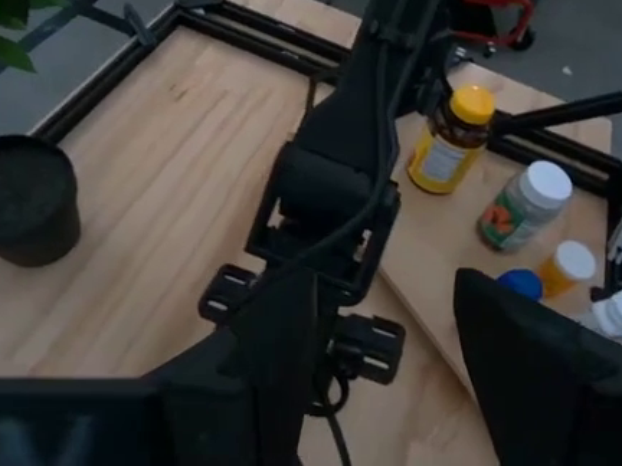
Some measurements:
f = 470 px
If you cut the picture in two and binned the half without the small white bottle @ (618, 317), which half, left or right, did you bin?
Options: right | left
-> left
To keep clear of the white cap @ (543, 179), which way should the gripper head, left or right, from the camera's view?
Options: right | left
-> left
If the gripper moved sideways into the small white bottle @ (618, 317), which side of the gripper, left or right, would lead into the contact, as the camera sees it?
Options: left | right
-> right
